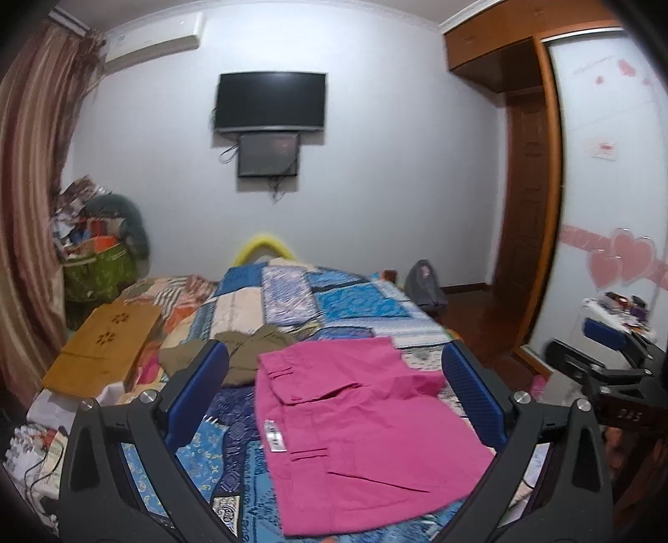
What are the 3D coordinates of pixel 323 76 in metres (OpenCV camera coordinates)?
(-0.079, -1.330, 1.395)

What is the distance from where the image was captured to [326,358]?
0.52m

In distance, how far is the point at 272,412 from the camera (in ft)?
1.15

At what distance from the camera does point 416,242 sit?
203.7 cm

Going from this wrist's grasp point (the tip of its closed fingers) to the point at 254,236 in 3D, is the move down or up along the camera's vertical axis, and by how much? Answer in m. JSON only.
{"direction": "up", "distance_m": 0.269}

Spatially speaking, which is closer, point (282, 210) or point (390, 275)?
point (390, 275)

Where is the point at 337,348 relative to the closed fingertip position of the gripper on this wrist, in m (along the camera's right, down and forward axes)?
(0.006, 0.141, 0.420)

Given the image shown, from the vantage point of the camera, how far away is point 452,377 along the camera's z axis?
100 mm

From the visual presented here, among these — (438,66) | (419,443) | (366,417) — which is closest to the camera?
(419,443)

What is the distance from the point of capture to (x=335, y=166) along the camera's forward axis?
169.7 cm

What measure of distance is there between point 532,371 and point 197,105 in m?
2.80

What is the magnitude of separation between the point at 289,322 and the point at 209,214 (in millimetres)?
1231

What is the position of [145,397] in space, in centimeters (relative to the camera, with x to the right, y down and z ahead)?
(-6.6, 4.5, 6.2)

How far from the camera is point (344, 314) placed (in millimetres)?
731

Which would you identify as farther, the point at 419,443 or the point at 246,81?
the point at 246,81

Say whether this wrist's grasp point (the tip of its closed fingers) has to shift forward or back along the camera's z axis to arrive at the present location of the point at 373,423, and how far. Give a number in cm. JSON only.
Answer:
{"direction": "forward", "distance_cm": 19.1}

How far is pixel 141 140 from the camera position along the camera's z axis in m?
1.28

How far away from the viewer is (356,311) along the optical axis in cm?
74.2

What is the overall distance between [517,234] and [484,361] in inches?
51.20

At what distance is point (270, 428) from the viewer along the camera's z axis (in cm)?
31.0

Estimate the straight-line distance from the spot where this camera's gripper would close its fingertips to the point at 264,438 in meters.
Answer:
0.27

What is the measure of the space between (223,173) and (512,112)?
8.601 feet

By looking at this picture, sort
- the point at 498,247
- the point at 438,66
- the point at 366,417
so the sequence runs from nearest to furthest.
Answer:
the point at 366,417, the point at 438,66, the point at 498,247

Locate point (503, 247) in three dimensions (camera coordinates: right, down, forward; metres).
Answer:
(1.634, -0.212, 2.100)

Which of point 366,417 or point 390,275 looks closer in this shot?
point 366,417

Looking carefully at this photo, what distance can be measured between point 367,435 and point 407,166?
1.90m

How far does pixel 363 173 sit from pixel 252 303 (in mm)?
1330
